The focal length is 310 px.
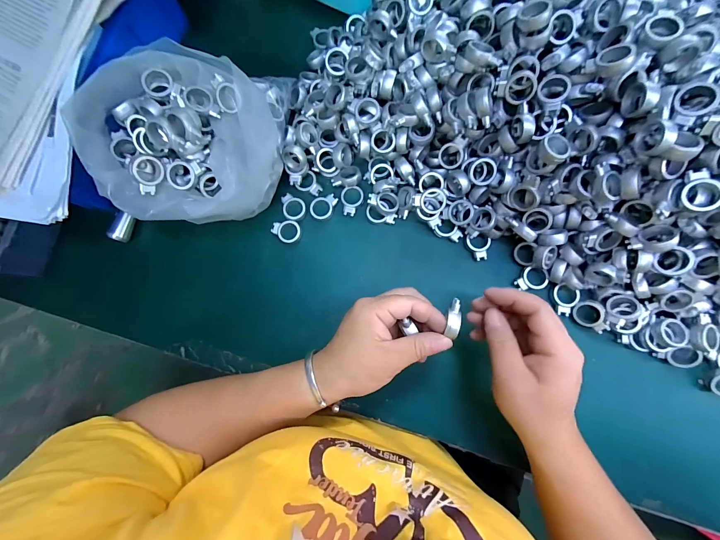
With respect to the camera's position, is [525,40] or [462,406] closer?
[525,40]

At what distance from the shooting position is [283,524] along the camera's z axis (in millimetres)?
165

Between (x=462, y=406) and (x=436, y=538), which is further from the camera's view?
(x=462, y=406)

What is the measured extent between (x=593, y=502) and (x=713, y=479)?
0.185 m

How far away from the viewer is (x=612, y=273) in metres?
0.290

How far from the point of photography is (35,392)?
1.167 m

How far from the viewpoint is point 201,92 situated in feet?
0.936

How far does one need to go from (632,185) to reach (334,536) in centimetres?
33.6

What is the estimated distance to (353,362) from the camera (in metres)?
0.237

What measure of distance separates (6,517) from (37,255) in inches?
12.41

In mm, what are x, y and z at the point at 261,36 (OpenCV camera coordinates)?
(-122, -291, 385)

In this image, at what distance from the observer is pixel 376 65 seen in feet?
0.968

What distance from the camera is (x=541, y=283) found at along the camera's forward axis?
322 mm

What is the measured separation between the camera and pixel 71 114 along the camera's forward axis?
26.1 centimetres

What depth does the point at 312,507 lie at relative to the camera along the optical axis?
181mm

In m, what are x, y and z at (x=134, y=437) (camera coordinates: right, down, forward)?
(-0.162, 0.121, 0.222)

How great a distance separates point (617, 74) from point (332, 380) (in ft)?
1.099

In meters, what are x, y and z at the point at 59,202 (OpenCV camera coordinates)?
(-0.263, -0.059, 0.270)

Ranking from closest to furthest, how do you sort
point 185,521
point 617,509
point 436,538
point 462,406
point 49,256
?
point 185,521, point 436,538, point 617,509, point 462,406, point 49,256

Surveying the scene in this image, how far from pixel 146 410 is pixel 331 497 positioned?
0.177m

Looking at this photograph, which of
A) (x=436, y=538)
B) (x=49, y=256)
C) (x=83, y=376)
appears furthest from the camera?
(x=83, y=376)

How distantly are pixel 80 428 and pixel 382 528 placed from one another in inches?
8.88

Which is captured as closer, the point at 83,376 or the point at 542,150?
the point at 542,150
